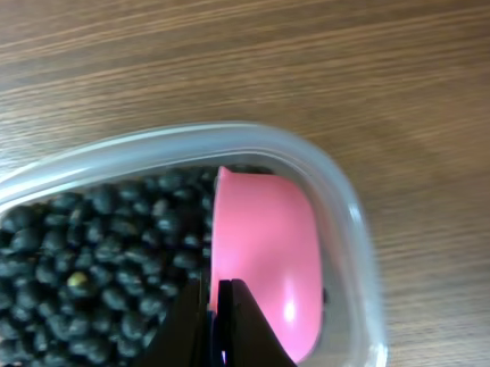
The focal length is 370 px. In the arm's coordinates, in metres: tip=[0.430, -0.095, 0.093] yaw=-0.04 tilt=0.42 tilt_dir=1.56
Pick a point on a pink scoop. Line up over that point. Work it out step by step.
Pink scoop: pixel (264, 252)
Going straight down, the gripper lands at: (220, 223)
Error right in the picture ≈ 0.016 m
Error up in the picture ≈ 0.005 m, ignoring height (the point only appears below the landing spot because of the viewpoint)
Picture right, in the arm's axes = (cos(yaw), sin(yaw)) = (cos(-0.04), sin(-0.04)) = (0.999, -0.040)
Picture up, in the arm's axes = (-sin(yaw), cos(yaw)) = (0.040, 0.999)
Move = error right × picture right + error up × picture up = 0.016 × (0.999, -0.040) + 0.005 × (0.040, 0.999) = (0.016, 0.004) m
Goal = tip + move = (0.430, -0.095) + (0.016, 0.004) = (0.446, -0.091) m
Length of the move = √(0.016² + 0.004²) = 0.016 m
Lined up already (within 0.02 m)? 0.016 < 0.02, so yes
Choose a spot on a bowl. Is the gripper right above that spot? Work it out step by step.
Bowl: pixel (135, 155)
Going straight down, the gripper lands at: (220, 223)
Error right in the picture ≈ -0.047 m
Error up in the picture ≈ 0.037 m
Picture right, in the arm's axes = (cos(yaw), sin(yaw)) = (cos(-0.04), sin(-0.04)) = (0.999, -0.040)
Picture up, in the arm's axes = (-sin(yaw), cos(yaw)) = (0.040, 0.999)
Move = error right × picture right + error up × picture up = -0.047 × (0.999, -0.040) + 0.037 × (0.040, 0.999) = (-0.045, 0.039) m
Goal = tip + move = (0.430, -0.095) + (-0.045, 0.039) = (0.385, -0.056) m
Length of the move = √((-0.045)² + 0.039²) = 0.060 m
Lined up (within 0.02 m)? 0.060 ≥ 0.02, so no
